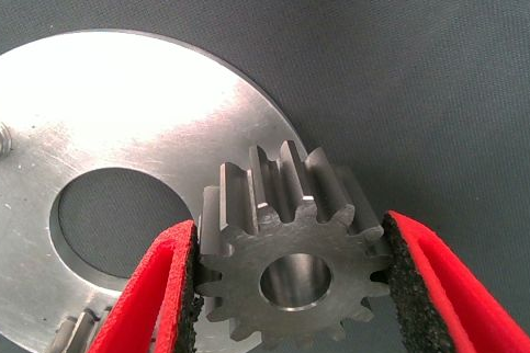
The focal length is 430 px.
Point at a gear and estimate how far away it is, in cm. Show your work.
Position in the image: (295, 250)
Endpoints: (200, 241), (388, 248)
Size in the image = sqrt((388 - 200)^2 + (248 - 241)^2) = 188 px
True size ≈ 3.9 cm
Depth = focal length * true size / size in the image = 430 * 3.9 / 188 = 8.9 cm
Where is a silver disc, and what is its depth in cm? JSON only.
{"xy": [86, 102], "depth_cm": 12.8}
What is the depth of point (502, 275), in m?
0.16
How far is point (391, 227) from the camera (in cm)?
8.7
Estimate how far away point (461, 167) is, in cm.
14.2
